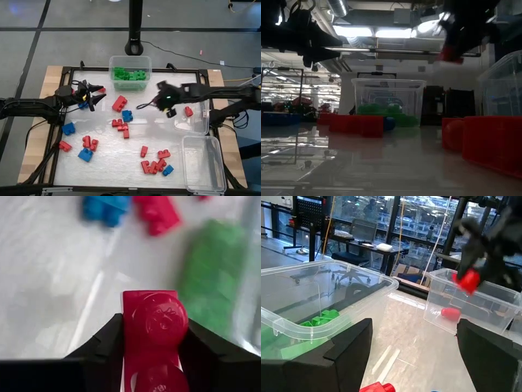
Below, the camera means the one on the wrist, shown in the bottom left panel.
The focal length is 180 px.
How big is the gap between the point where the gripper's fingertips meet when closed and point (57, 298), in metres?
0.178

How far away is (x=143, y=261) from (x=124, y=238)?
51 millimetres

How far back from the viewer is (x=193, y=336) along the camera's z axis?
0.076 m

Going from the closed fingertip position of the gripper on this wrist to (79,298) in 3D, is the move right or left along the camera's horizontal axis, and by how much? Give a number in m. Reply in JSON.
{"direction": "left", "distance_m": 0.086}

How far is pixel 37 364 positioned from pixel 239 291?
1.332ft

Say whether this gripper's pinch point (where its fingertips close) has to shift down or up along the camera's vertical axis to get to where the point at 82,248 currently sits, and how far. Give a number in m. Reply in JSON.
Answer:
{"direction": "up", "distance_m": 0.087}

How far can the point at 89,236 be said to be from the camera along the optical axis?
0.268m

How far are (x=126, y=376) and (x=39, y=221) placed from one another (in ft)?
0.773

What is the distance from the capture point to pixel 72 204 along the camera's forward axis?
0.846 ft

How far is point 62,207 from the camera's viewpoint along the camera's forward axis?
25.1cm

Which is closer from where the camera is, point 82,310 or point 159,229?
point 82,310

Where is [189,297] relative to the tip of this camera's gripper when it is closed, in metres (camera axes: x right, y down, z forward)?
(0.094, -0.012, 0.204)

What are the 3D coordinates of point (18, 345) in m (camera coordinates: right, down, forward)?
(-0.142, 0.065, 0.222)

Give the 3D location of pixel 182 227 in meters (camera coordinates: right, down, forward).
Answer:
(0.104, -0.135, 0.357)

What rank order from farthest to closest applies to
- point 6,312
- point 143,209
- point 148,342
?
point 143,209
point 6,312
point 148,342

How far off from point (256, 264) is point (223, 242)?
0.763 ft

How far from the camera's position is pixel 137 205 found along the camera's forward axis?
0.301m

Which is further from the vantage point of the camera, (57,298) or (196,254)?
(196,254)

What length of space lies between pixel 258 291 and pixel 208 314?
244 millimetres

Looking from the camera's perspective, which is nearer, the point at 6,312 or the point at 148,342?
the point at 148,342

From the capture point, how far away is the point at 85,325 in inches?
10.34

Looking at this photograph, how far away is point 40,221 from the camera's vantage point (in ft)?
0.778

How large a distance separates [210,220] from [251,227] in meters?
0.221

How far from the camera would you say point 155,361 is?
8.7cm

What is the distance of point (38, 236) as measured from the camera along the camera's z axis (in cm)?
23.6

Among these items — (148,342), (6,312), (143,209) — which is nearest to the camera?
(148,342)

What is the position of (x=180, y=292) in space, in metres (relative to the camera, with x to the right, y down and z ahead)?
(0.092, -0.003, 0.323)
